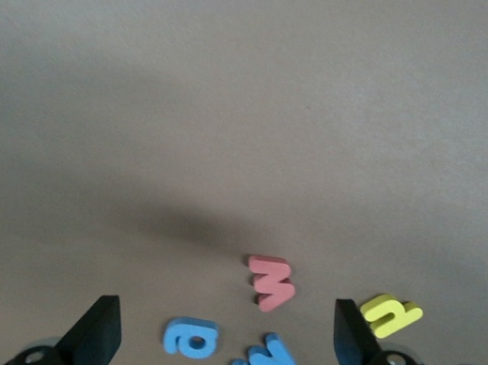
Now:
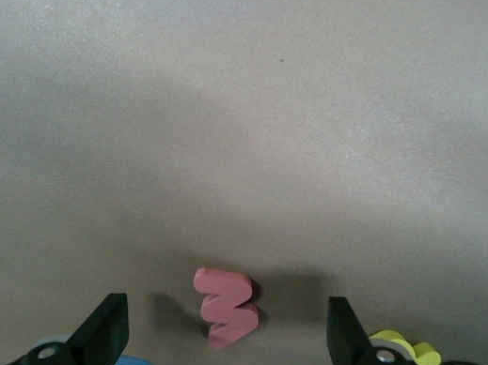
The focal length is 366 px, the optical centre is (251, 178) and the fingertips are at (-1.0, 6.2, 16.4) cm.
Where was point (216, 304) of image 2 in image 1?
[265, 280]
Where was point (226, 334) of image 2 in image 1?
[271, 301]
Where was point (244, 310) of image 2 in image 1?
[285, 284]
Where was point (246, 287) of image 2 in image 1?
[286, 268]
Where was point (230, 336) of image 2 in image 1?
[274, 302]
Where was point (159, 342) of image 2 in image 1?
[223, 308]
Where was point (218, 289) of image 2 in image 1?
[266, 270]
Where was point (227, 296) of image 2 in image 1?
[272, 274]
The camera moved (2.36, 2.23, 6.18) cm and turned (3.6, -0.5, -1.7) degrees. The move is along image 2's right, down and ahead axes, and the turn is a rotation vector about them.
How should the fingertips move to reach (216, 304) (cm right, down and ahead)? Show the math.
In image 1: (265, 280)
Lens distortion: small
Corrected for the turn = (265, 280) rotated by (-3.6, 0.5, 1.7) degrees = (265, 306)
Shift in x = 265 - 216 = 49 px
Pixels from centre = 265 - 251 = 14 px
Depth = (focal length * move right - pixels from centre * move ahead) / shift = (366 * 2.36 - 14 * 6.18) / 49 = (863.76 - 86.52) / 49 = 777.24 / 49 = 15.9 cm
Right of the camera = (x - centre x) * depth / focal length = (216 - 251) * 15.9 / 366 = -1.5 cm
Down from the camera = (y - centre y) * depth / focal length = (304 - 178) * 15.9 / 366 = 5.5 cm
Offset = (right, down, depth) - fingertips = (-1.5, 5.5, 15.9) - (-1.0, 6.2, 16.4) = (-0.5, -0.7, -0.5) cm
Would closing now pinch that exact spot? yes
